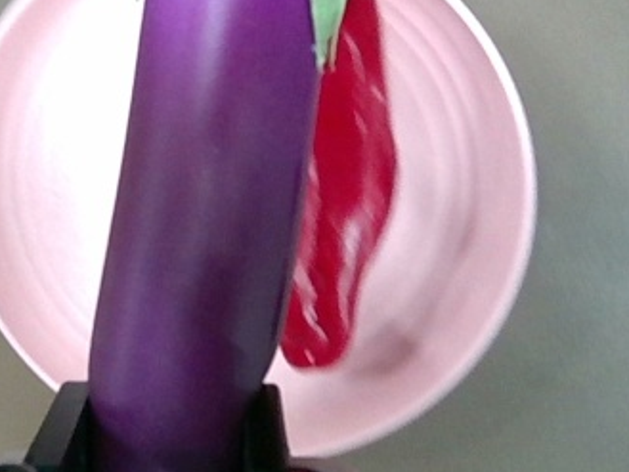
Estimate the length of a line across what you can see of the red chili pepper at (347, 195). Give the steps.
Actual span ≈ 12.2 cm
Edge pixels: (321, 366), (377, 9)
Apparent span = √((377 − 321)² + (366 − 9)²) = 361 px
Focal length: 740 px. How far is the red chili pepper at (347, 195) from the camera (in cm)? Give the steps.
Depth = focal length × actual span / apparent span = 740 × 12.2 / 361 = 25.0 cm
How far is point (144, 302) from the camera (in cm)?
13.0
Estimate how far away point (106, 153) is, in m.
0.28
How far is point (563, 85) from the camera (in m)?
0.26
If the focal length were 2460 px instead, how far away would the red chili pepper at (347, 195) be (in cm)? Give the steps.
Depth = focal length × actual span / apparent span = 2460 × 12.2 / 361 = 83.1 cm
